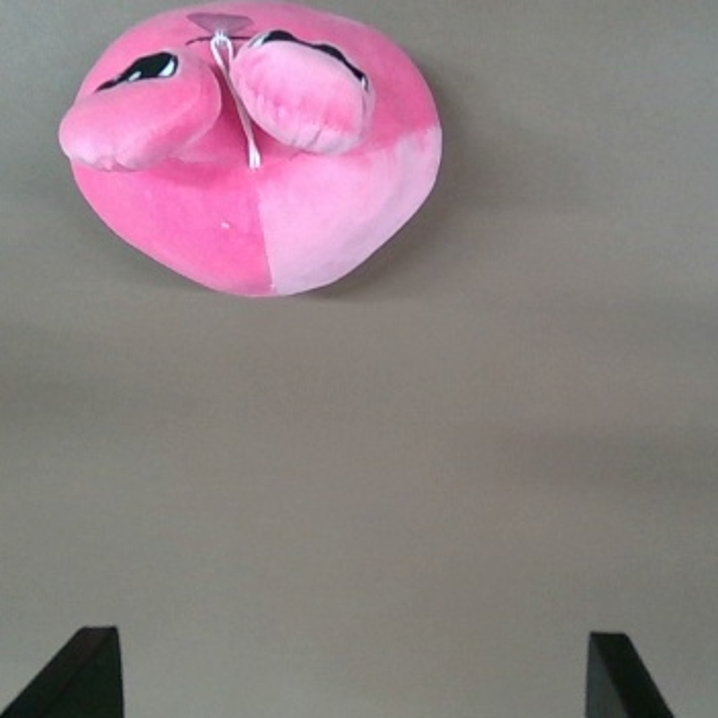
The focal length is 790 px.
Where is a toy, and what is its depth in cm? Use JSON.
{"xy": [250, 140], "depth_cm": 32.3}
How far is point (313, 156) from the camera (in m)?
0.33
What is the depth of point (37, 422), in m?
0.53
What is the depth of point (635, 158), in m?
0.48
